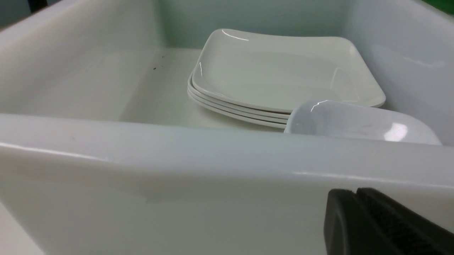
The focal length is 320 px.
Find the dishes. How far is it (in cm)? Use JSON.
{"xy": [354, 120], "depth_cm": 31.5}
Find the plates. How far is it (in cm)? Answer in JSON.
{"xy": [283, 70], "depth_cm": 46.4}
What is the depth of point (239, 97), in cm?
40.2
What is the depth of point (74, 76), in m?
0.309
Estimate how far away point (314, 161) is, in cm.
13.1
